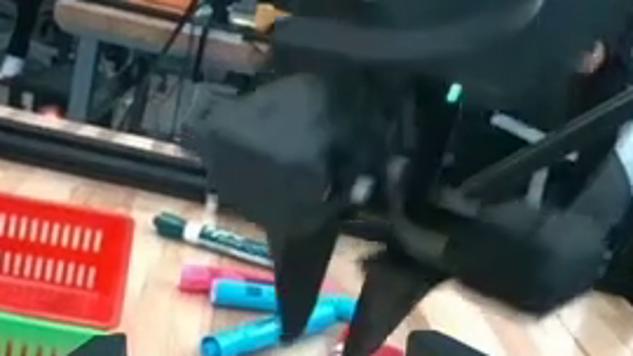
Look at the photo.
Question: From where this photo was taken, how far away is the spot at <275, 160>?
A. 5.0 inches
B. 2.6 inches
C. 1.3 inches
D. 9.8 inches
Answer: D

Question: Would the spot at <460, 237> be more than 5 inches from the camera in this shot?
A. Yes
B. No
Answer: A

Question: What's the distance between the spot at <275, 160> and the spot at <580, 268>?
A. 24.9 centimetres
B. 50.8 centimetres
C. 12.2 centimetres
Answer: C

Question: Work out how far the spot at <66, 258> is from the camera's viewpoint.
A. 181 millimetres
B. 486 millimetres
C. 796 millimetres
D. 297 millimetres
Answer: B

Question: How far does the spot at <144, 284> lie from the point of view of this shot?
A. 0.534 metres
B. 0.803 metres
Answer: A

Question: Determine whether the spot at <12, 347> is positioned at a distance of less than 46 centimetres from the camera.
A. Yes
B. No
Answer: A

